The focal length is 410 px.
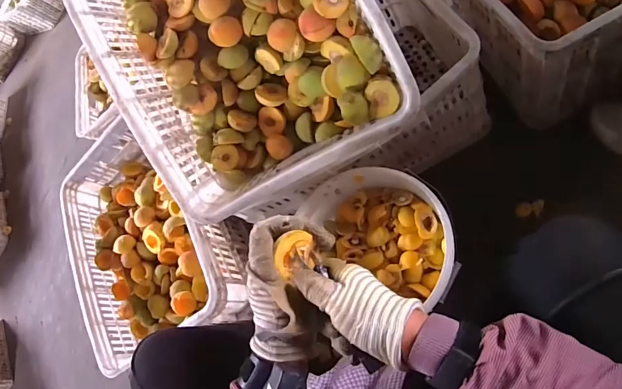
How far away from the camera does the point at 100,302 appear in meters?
0.798

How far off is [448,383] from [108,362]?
675 mm

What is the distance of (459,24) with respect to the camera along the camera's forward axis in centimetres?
54.3

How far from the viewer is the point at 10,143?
183.0cm

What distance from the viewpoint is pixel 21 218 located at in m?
1.551

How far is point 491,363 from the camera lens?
0.890 ft

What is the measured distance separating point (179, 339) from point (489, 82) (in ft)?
2.545

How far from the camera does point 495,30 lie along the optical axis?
60.1 centimetres

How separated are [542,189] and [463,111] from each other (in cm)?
40.0

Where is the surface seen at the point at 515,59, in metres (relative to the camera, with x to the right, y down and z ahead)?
(0.348, -0.230, 0.605)

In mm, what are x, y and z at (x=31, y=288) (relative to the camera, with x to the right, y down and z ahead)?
(-1138, 375, 1361)

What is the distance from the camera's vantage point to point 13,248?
156.3cm

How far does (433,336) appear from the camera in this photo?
11.93 inches

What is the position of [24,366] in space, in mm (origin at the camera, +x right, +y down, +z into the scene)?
(-1165, 694, 1261)

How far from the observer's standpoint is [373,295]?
1.101ft
